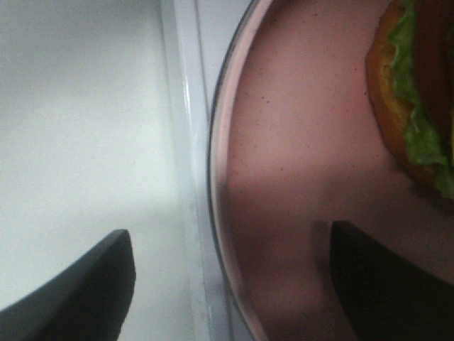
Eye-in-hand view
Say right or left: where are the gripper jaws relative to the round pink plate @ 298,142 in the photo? left
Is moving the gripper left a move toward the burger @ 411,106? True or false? false
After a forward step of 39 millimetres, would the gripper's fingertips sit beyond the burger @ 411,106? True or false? true
